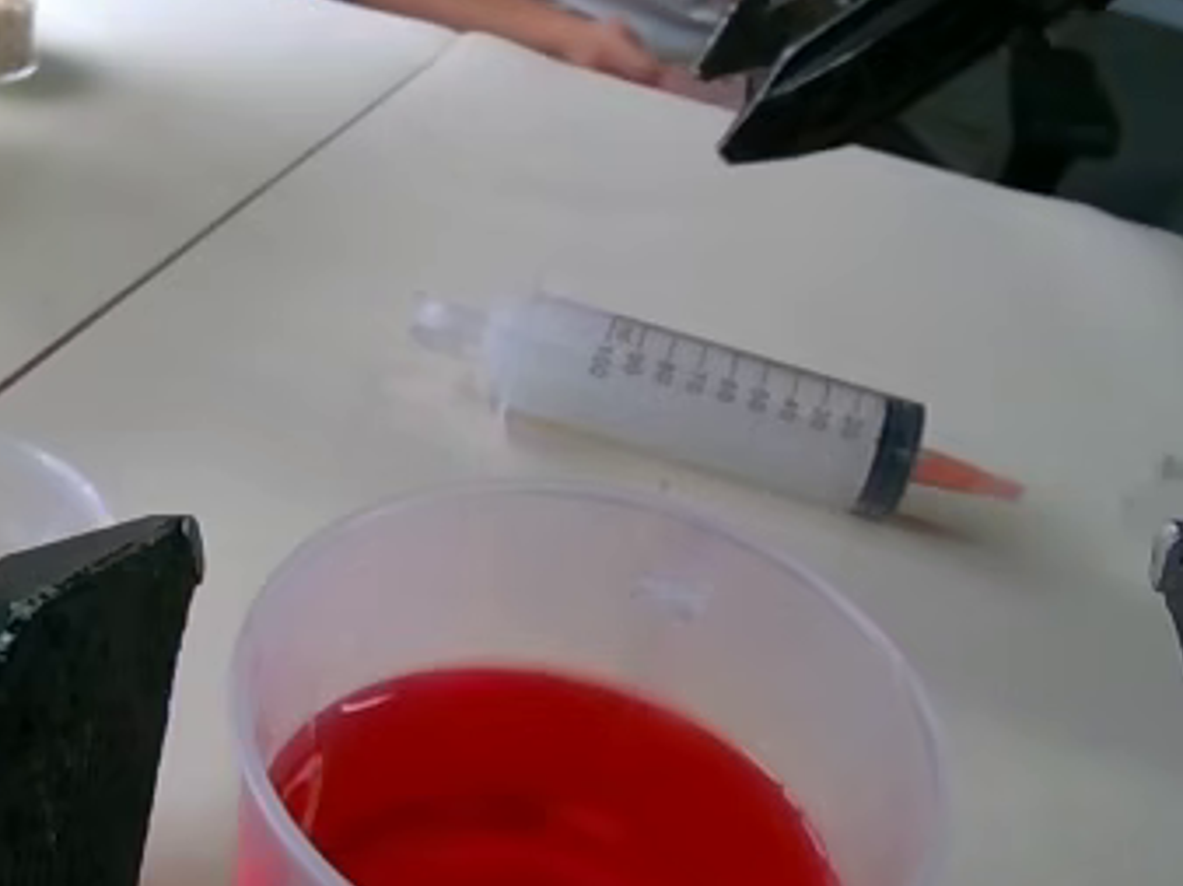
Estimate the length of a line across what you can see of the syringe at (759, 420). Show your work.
True size ≈ 19.1 cm
Edge pixels: (413, 318), (1014, 496)
Apparent size = √((1014 - 413)² + (496 - 318)²) = 627 px
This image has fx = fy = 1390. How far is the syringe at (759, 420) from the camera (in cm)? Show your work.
Distance from the camera = focal length · true size / apparent size = 1390 · 19.1 / 627 = 42.3 cm
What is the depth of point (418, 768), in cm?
22.0
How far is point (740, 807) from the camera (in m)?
0.214
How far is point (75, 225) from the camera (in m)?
0.467
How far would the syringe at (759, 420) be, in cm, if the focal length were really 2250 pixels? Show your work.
Distance from the camera = focal length · true size / apparent size = 2250 · 19.1 / 627 = 68.5 cm
